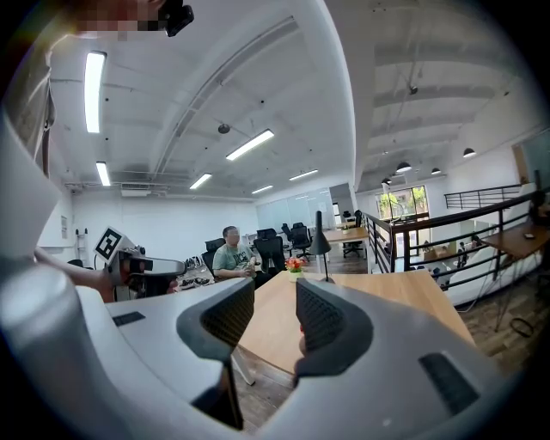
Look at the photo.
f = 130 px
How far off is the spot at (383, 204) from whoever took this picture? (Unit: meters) Depth: 5.061 meters.
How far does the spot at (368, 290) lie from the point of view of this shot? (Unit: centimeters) Estimated at 60.9 centimeters.
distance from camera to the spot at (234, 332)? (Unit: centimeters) Around 6.9 centimeters.
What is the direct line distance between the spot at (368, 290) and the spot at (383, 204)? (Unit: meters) About 6.431 meters.
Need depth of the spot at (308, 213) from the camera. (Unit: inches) The camera is 230.1 inches from the spot at (308, 213).
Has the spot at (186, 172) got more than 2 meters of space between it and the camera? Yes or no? yes
